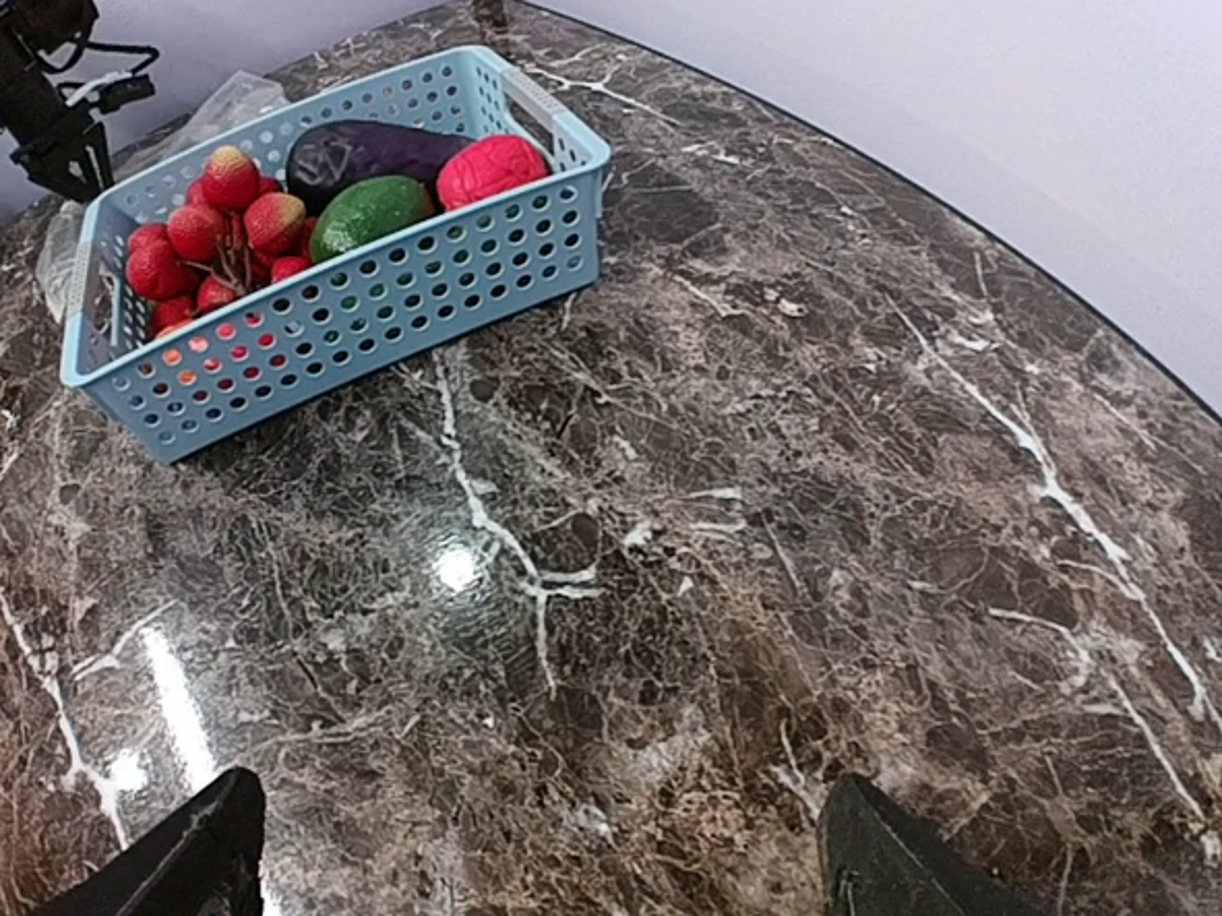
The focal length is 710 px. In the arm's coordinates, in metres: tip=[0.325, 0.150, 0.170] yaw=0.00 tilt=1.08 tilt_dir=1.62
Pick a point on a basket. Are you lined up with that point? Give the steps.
Basket: at (462, 271)
Where the gripper would land if lowered vertically: (591, 871)
Error right in the picture ≈ -0.051 m
Error up in the picture ≈ 0.265 m
Picture right, in the arm's axes = (cos(yaw), sin(yaw)) = (cos(0.00), sin(0.00)) = (1.000, 0.000)
Picture up, in the arm's axes = (-sin(yaw), cos(yaw)) = (0.000, 1.000)
Move = error right · picture right + error up · picture up = -0.051 · (1.000, 0.000) + 0.265 · (0.000, 1.000) = (-0.051, 0.265) m
New position = tip + move = (0.325, 0.150) + (-0.051, 0.265) = (0.274, 0.415) m
Distance to move = √((-0.051)² + 0.265²) = 0.270 m
Lined up (within 0.02 m)? 0.270 ≥ 0.02, so no
